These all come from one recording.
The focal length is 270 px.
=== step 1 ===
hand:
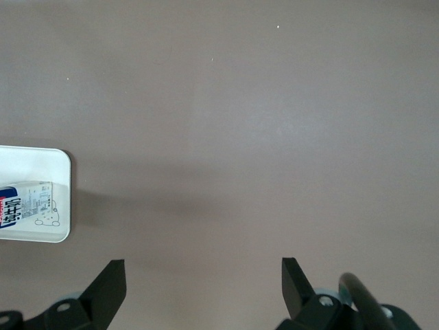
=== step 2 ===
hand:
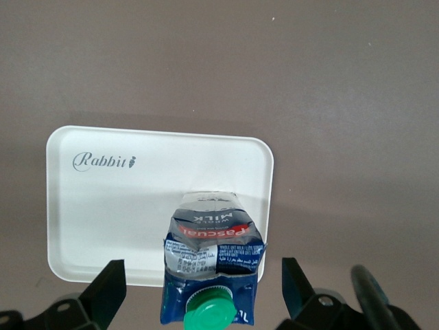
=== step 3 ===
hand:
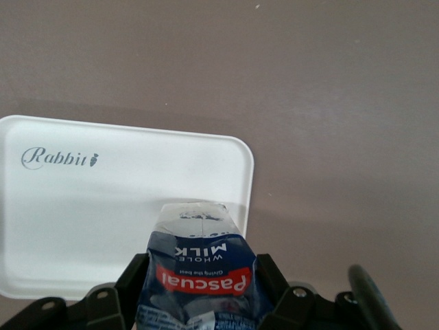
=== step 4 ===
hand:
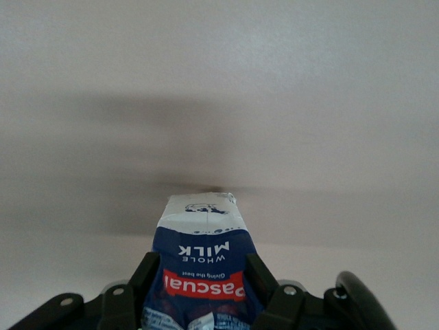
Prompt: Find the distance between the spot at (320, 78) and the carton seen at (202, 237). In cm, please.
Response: Straight line: 23.4 centimetres.

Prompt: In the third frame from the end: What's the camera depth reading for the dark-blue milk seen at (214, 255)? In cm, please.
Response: It's roughly 17.1 centimetres from the lens.

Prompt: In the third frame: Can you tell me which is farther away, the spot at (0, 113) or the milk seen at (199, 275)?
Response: Probably the spot at (0, 113).

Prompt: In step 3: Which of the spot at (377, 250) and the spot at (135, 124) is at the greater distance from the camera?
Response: The spot at (377, 250) is further away.

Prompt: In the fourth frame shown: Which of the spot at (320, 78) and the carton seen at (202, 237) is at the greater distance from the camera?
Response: I think the spot at (320, 78).

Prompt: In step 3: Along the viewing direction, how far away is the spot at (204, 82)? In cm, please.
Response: 32.3 centimetres, roughly.

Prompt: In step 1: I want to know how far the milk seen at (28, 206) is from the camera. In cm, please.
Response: I'd estimate 52.9 centimetres.

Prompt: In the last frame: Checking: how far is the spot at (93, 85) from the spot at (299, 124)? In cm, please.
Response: My estimate is 24.1 centimetres.

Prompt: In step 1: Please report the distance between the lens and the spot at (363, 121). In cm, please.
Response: 58.1 centimetres, roughly.

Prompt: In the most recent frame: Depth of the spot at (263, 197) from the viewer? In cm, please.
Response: About 34.2 centimetres.

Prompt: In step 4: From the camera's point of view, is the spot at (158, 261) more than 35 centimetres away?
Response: no

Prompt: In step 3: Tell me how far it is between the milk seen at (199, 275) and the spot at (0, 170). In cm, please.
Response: About 29.7 centimetres apart.

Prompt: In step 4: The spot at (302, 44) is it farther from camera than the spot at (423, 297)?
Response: no

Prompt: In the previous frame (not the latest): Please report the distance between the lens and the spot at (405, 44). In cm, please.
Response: The depth is 34.3 centimetres.

